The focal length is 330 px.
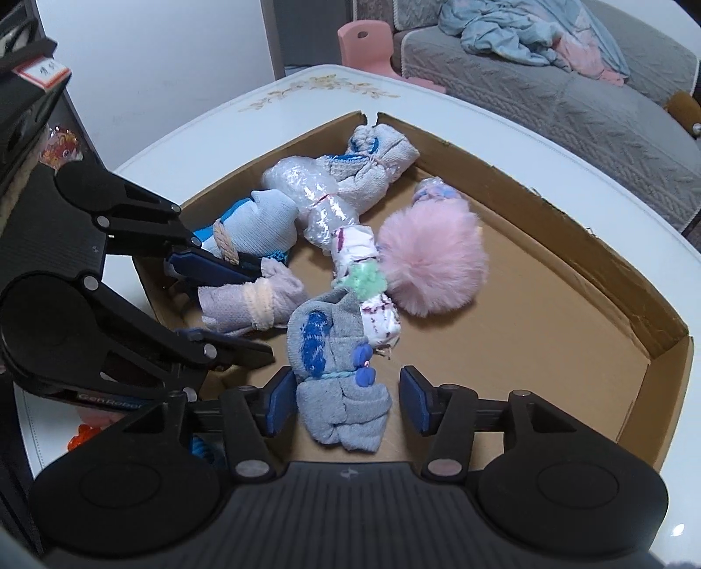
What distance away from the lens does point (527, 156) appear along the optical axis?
294 millimetres

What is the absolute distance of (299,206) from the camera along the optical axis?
0.201 m

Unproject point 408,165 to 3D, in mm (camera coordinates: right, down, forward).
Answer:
(47, -104, 237)

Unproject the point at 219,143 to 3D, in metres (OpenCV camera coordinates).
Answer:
(-0.158, -0.191, 0.346)

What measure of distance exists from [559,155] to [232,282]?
37.4cm

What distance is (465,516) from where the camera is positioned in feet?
0.132

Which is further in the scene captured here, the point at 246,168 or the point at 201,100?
the point at 201,100

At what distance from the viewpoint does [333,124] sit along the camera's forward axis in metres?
0.246

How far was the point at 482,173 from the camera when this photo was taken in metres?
0.216

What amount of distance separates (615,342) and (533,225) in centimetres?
10.5

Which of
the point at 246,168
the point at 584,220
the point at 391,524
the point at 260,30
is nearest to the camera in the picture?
the point at 391,524

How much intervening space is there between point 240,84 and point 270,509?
4.944 ft

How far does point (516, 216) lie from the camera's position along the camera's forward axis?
21.1 centimetres

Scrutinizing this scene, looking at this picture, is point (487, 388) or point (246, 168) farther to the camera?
point (246, 168)

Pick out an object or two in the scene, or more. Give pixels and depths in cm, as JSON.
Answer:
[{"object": "pink pompom", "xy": [432, 263], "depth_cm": 16.5}, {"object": "shallow cardboard box", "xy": [570, 245], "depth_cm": 18.6}]

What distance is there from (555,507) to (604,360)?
19.0 centimetres

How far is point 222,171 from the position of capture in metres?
0.310

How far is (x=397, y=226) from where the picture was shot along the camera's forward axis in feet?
0.588
